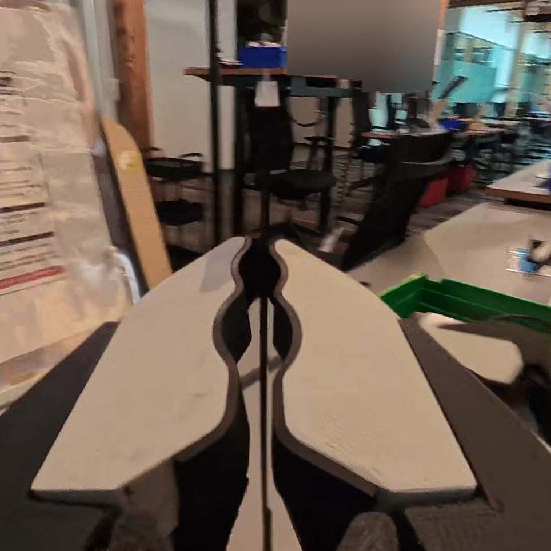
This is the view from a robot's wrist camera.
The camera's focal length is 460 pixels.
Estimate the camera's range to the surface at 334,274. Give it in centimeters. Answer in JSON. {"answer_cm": 11.1}
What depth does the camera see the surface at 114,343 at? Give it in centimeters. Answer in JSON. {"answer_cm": 8.8}
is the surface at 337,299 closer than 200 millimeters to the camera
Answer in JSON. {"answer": true}
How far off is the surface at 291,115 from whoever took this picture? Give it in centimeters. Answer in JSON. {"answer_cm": 327.6}
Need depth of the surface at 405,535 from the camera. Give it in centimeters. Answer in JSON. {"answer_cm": 6.0}
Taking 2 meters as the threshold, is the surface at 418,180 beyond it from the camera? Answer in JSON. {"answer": false}
